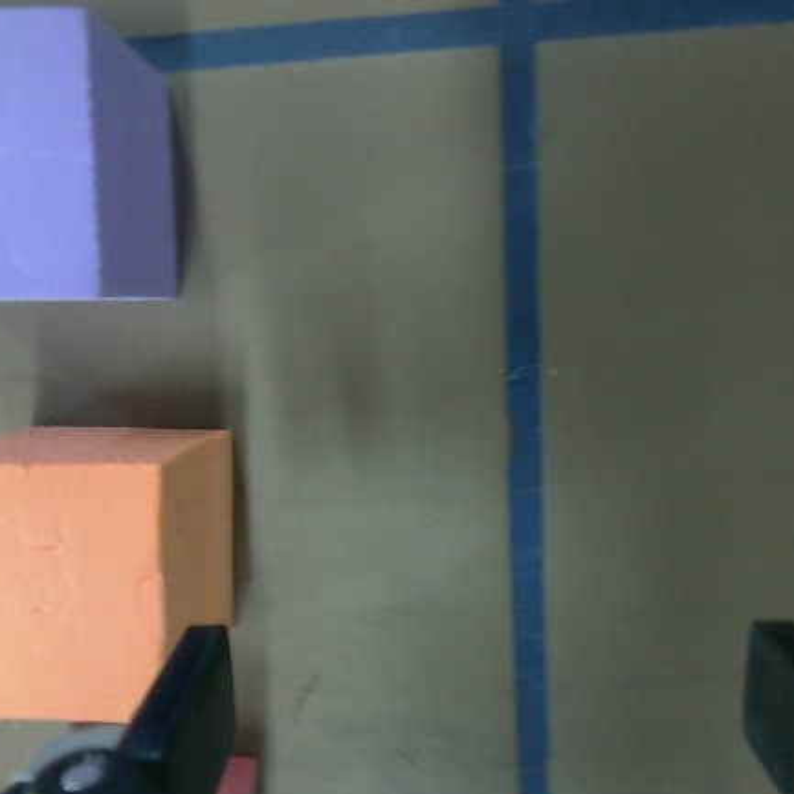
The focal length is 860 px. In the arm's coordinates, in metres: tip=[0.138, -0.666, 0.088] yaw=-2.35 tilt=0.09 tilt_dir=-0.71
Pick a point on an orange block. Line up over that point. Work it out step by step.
Orange block: at (74, 545)
Spot straight below the gripper: (474, 531)
Gap right in the picture ~ -0.091 m
Gap up in the picture ~ 0.011 m
Picture right, in the arm's axes = (cos(yaw), sin(yaw)) = (cos(-2.35), sin(-2.35)) = (-0.703, -0.711)
Picture up, in the arm's axes = (-sin(yaw), cos(yaw)) = (0.711, -0.703)
Move = gap right * picture right + gap up * picture up = -0.091 * (-0.703, -0.711) + 0.011 * (0.711, -0.703) = (0.072, 0.057) m
New position = tip + move = (0.138, -0.666) + (0.072, 0.057) = (0.210, -0.609) m
Length of the move = sqrt(0.072**2 + 0.057**2) = 0.092 m
Lined up to begin with (within 0.02 m)? 0.092 >= 0.02, so no
